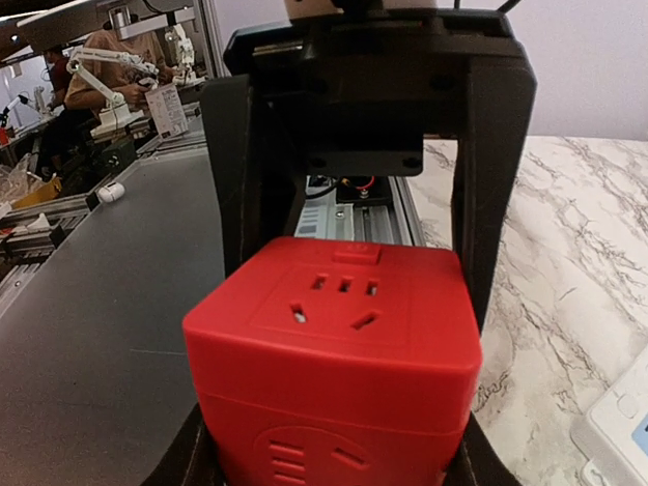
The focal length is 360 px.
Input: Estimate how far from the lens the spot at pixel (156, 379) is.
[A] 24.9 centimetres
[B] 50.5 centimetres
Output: [A]
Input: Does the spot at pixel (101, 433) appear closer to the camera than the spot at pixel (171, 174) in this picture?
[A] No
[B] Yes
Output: [B]
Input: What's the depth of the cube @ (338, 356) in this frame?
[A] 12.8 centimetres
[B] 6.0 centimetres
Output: [B]
